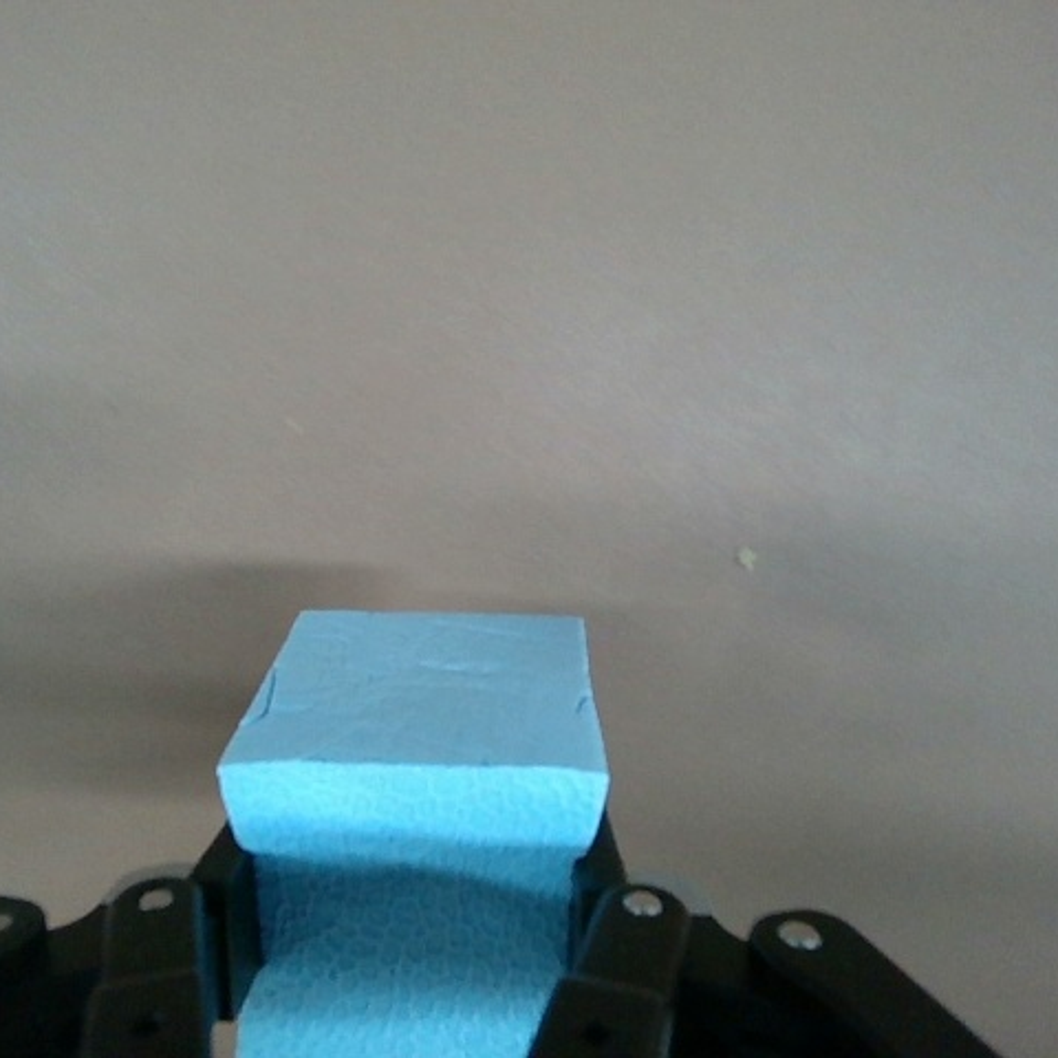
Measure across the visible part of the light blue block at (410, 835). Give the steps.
Real size ≈ 5.2 cm
Opposite edges: (236, 835), (594, 835)
Apparent size = 594 - 236 = 358 px
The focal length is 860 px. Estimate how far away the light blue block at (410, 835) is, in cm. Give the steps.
Distance from the camera = focal length × real size / apparent size = 860 × 5.2 / 358 = 12.5 cm
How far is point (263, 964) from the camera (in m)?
0.13
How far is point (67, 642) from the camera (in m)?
0.24
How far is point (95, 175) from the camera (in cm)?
22.8
